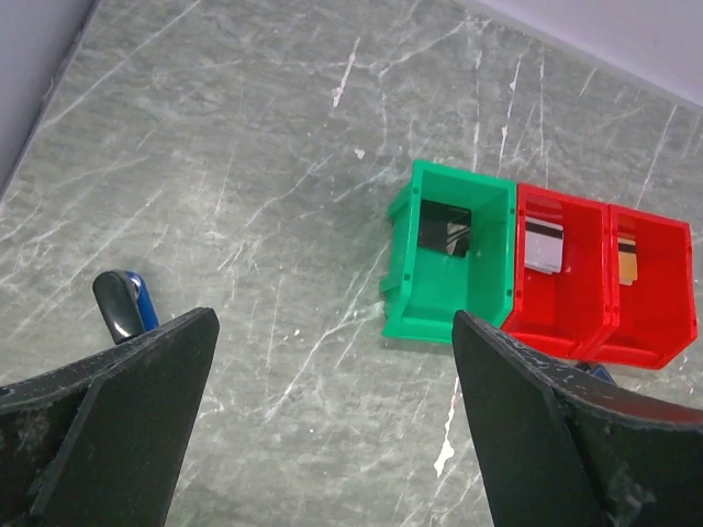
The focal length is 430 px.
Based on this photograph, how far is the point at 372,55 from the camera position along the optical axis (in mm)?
543

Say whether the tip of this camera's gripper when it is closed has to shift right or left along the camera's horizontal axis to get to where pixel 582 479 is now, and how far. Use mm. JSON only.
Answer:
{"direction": "right", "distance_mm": 34}

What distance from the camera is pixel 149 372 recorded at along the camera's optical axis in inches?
3.94

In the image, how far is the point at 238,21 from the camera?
0.507 meters

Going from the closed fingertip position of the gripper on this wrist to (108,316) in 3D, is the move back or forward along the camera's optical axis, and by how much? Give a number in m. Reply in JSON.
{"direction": "forward", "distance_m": 0.216}

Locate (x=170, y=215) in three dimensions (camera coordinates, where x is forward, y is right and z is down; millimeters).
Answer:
(449, -188, -53)

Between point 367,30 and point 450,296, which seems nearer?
point 450,296

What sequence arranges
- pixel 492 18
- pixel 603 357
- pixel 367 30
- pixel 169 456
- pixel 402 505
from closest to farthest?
pixel 169 456, pixel 402 505, pixel 603 357, pixel 367 30, pixel 492 18

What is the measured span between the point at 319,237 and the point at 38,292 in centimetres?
28.0

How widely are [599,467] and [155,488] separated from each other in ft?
0.318

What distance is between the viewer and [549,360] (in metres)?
0.097

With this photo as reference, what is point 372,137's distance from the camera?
52.2cm

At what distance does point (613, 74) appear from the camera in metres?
0.637

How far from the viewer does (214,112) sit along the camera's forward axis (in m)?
0.480

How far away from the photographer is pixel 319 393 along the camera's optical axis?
0.453 m

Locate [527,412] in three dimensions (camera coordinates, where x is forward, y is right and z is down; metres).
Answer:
(0.085, 0.035, 0.029)

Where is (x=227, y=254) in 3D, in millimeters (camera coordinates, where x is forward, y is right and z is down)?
(456, -130, -13)

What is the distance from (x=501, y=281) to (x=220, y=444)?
328 millimetres

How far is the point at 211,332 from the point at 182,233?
1.105 feet

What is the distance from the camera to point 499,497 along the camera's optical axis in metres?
0.102

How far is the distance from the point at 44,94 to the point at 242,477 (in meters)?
0.442

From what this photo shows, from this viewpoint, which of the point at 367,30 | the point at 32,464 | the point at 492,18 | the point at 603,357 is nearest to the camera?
the point at 32,464

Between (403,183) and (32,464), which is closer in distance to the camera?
(32,464)

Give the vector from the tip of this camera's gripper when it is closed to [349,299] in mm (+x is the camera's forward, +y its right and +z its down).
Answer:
(330, -2, 18)

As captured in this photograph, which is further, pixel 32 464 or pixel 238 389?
pixel 238 389

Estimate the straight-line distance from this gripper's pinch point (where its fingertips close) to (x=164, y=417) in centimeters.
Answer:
6.7

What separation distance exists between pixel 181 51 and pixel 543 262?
49.1 cm
